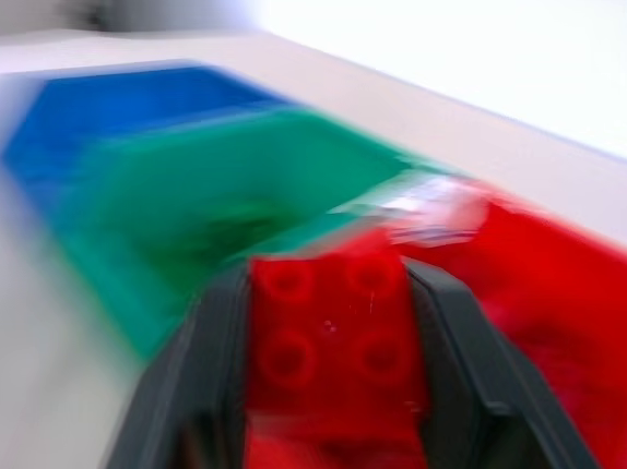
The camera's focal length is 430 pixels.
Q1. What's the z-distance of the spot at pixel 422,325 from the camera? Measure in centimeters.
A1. 7

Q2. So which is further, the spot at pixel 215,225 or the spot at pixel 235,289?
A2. spot at pixel 215,225

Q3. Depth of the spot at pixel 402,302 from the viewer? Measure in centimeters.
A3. 8

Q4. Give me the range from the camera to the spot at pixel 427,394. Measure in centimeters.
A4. 7

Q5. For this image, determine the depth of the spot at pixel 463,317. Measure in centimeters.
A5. 7

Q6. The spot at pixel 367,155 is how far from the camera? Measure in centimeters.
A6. 27

